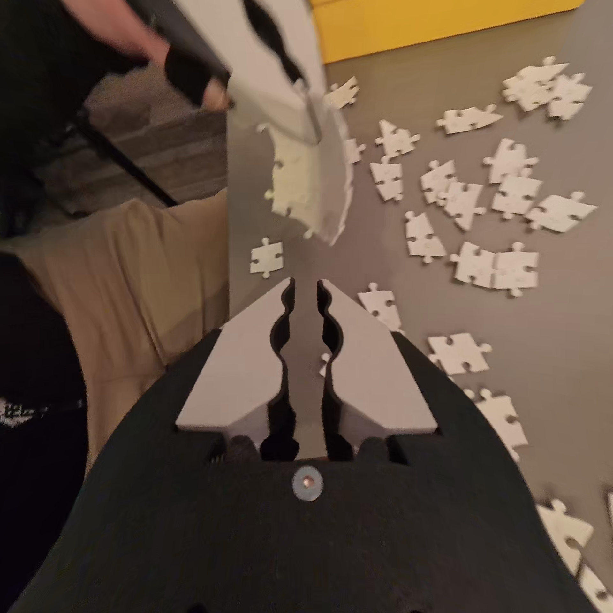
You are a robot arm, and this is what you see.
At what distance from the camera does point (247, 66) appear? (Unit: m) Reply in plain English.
Relative to the camera, point (247, 66) sits at a depth of 0.131 meters.
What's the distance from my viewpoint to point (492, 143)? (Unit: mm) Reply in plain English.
From where the picture was taken, point (492, 143) is about 217 millimeters away.
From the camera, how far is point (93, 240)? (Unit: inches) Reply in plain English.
The camera sees point (93, 240) at a depth of 11.8 inches.
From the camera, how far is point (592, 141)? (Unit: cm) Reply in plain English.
The range from the camera to point (592, 141) is 20.0 centimeters.
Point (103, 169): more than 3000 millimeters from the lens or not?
No.
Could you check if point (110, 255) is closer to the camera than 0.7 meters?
Yes.
